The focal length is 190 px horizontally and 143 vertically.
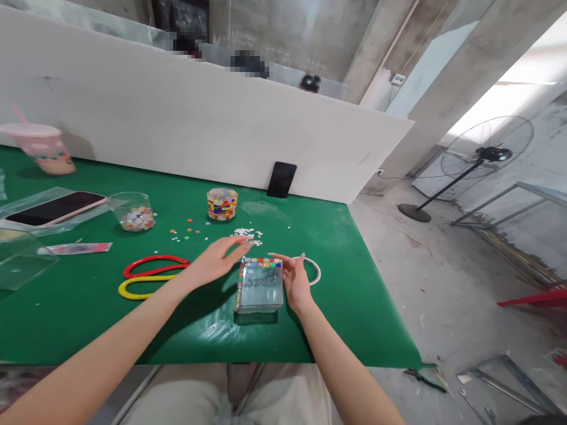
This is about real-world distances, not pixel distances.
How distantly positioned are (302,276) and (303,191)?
0.44 metres

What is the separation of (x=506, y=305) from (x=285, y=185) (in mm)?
2119

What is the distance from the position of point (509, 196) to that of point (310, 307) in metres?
3.73

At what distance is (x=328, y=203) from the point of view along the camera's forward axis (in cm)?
72.5

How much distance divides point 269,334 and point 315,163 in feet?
1.89

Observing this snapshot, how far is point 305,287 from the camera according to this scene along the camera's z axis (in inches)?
13.10

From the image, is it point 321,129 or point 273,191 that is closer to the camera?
point 321,129

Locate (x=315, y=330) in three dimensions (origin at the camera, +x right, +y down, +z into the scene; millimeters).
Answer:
(51, 252, 300)

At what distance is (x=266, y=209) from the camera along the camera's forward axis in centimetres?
61.2

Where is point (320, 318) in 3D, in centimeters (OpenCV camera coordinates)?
(6.2, 23.4, 30.9)

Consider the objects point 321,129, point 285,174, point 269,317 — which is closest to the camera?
point 269,317

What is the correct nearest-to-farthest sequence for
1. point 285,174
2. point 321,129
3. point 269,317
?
point 269,317 < point 321,129 < point 285,174

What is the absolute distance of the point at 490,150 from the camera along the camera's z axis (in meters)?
1.66

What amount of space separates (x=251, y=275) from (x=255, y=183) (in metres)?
0.43

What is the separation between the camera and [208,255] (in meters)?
0.30

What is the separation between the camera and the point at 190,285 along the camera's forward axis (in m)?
0.27

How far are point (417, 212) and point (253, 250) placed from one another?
2.68 m

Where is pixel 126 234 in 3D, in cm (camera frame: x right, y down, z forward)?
(-34.7, 6.5, 43.6)

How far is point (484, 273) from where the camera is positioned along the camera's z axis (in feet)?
5.40

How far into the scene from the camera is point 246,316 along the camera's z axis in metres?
0.33

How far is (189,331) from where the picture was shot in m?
0.30

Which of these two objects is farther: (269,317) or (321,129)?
(321,129)
